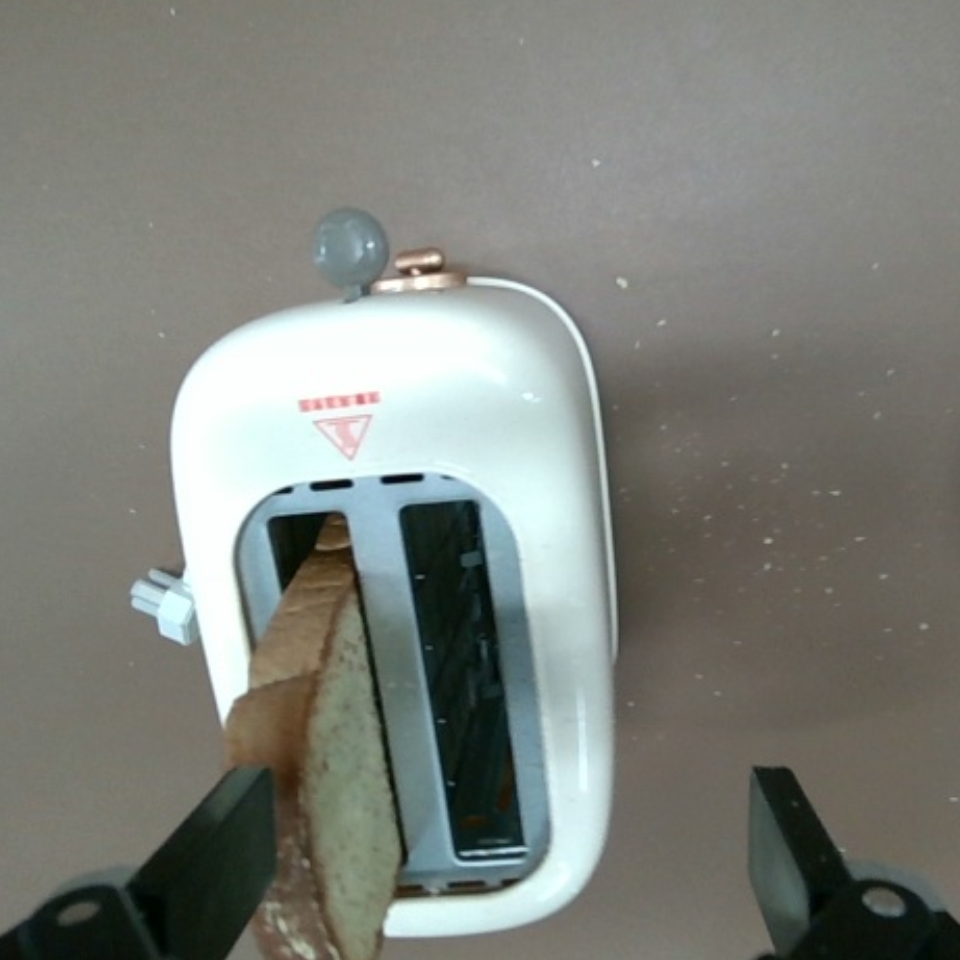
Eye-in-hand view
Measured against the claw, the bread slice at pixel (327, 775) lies left.
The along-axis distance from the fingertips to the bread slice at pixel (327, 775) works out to 0.046 m.
